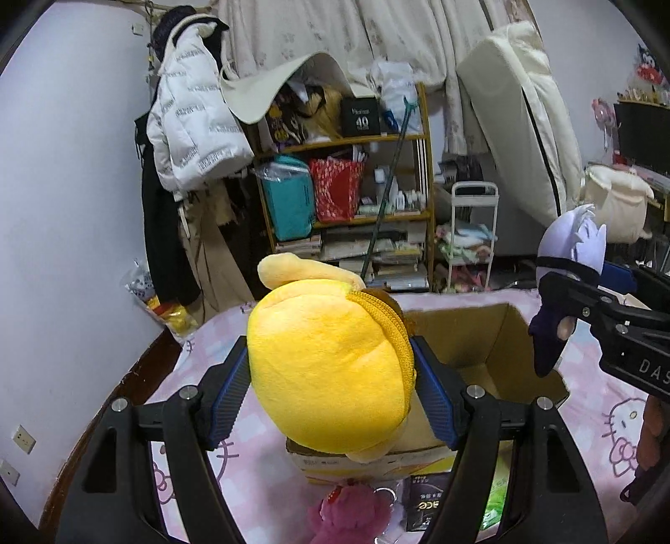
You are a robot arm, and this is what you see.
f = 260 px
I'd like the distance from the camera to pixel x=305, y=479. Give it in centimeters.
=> about 20.4 centimeters
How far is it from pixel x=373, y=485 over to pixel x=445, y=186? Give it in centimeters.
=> about 97.8 centimeters
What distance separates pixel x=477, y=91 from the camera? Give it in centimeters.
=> about 72.2 centimeters
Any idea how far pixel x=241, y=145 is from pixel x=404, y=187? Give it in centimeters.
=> about 78.8 centimeters
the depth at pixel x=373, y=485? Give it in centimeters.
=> about 19.3 centimeters
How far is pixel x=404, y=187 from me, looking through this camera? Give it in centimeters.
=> about 115.9 centimeters
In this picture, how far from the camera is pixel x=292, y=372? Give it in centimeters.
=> about 9.5 centimeters
